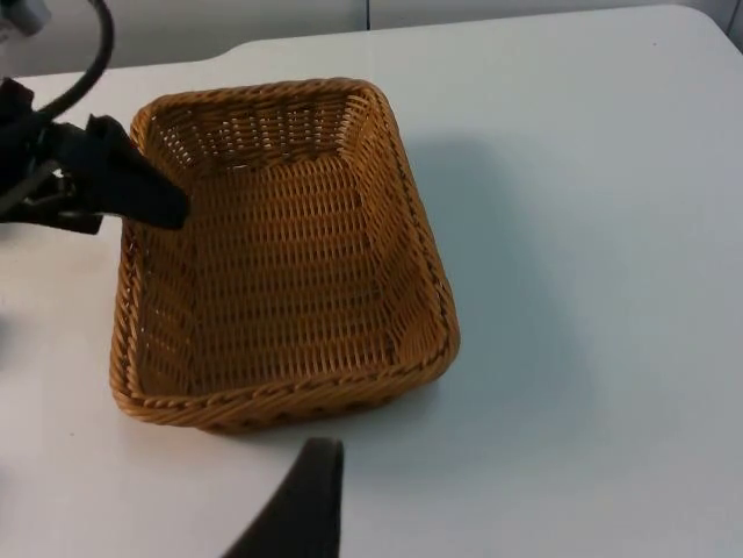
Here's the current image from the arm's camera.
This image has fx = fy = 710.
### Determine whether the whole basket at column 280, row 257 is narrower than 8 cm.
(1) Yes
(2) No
(2) No

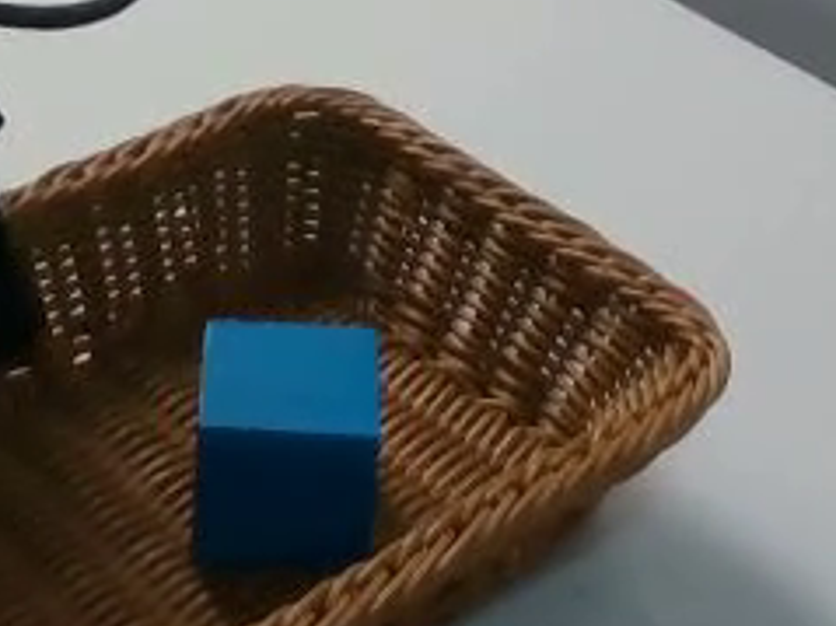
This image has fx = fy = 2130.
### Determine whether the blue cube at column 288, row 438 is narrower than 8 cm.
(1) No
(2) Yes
(2) Yes

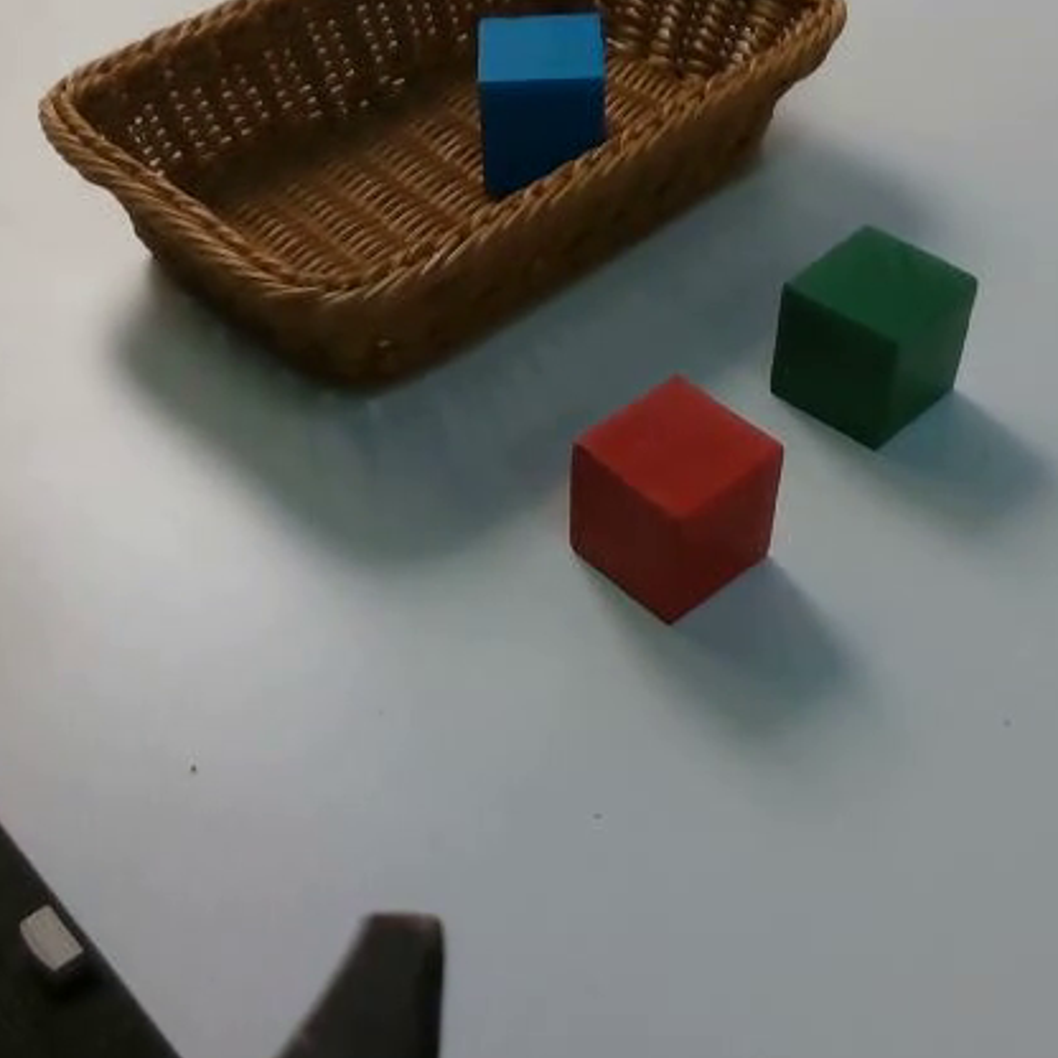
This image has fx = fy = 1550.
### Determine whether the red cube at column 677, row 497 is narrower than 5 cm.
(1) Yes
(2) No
(2) No

